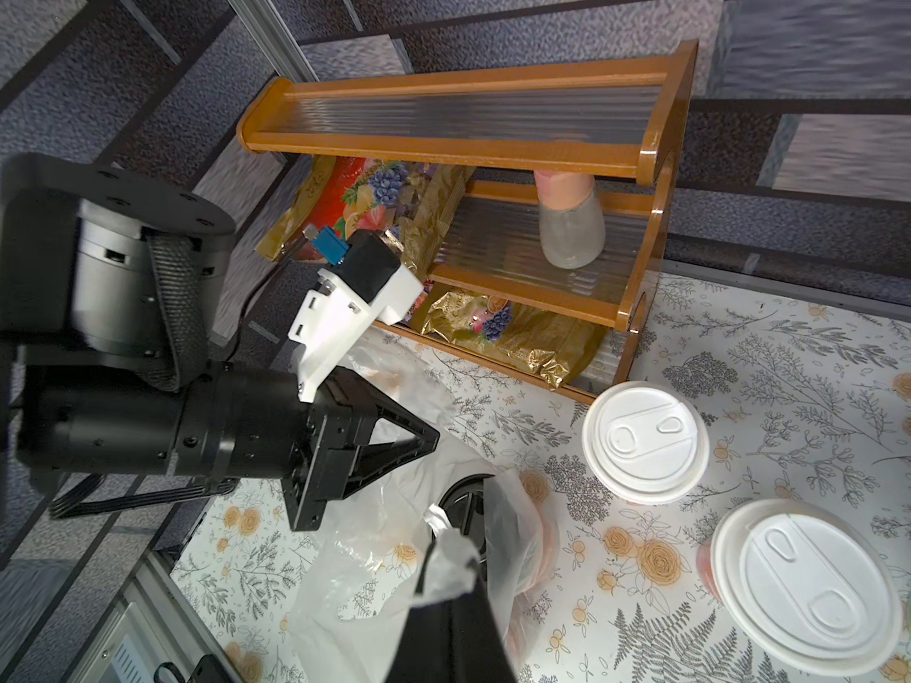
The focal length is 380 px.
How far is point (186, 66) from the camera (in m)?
0.496
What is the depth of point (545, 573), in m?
0.432
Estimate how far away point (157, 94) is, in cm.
48.0
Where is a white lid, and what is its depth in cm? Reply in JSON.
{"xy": [801, 577], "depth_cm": 23.0}
